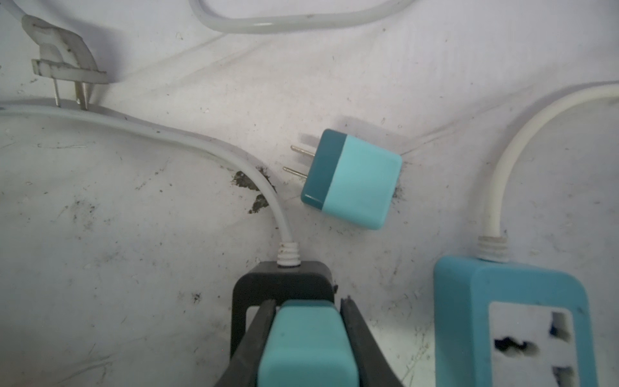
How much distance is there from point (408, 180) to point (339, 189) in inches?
2.12

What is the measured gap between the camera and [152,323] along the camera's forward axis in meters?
0.13

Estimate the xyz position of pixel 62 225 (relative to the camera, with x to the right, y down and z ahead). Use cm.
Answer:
(-16.6, 2.5, 14.8)

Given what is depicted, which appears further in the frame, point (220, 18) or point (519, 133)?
point (220, 18)

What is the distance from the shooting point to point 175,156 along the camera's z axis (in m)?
0.15

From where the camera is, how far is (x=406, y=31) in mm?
152

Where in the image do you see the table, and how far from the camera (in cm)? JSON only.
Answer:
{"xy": [117, 234], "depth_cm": 14.4}

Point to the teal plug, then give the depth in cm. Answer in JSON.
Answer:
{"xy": [306, 342], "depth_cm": 6.3}

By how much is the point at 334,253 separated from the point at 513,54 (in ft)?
0.56

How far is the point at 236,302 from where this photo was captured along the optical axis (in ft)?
0.33

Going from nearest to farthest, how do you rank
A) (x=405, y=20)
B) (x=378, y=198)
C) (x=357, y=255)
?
(x=378, y=198)
(x=357, y=255)
(x=405, y=20)

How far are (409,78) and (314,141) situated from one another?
0.08 m

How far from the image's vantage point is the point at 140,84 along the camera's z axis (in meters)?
0.16

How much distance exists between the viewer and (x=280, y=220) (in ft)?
0.43

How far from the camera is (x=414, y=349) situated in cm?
12.2

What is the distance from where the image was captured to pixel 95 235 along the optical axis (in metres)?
0.14

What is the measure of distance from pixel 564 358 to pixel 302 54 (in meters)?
0.20

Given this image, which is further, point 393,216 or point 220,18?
point 220,18

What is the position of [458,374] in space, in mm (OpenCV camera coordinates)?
(70, 80, 99)
